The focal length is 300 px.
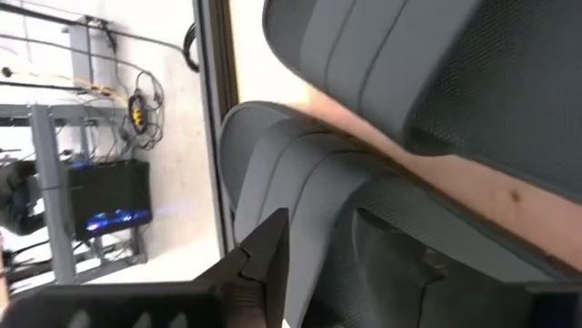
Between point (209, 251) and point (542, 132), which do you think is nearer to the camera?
point (542, 132)

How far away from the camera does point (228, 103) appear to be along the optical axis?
219mm

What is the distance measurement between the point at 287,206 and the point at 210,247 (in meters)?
1.737

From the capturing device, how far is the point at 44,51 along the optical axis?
106.47 inches

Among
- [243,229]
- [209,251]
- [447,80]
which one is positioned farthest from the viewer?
[209,251]

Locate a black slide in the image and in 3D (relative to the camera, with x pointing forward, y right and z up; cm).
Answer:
(300, 173), at (11.7, 0.3, -0.3)

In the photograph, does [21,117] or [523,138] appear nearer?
[523,138]

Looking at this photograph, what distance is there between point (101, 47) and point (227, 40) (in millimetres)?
2582

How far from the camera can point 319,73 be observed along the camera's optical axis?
119 mm

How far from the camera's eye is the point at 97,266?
6.863 ft

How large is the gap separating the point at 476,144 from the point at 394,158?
1.94 inches

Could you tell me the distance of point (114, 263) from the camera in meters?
2.166

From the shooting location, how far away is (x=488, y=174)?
0.419 feet

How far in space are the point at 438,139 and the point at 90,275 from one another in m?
2.511

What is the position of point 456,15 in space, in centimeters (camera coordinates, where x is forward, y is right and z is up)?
(7.5, 4.2, 3.9)

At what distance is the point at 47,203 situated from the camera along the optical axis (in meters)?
1.790

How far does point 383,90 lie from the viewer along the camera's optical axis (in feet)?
0.301

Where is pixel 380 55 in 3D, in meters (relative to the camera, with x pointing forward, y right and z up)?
(0.093, 0.028, 0.035)
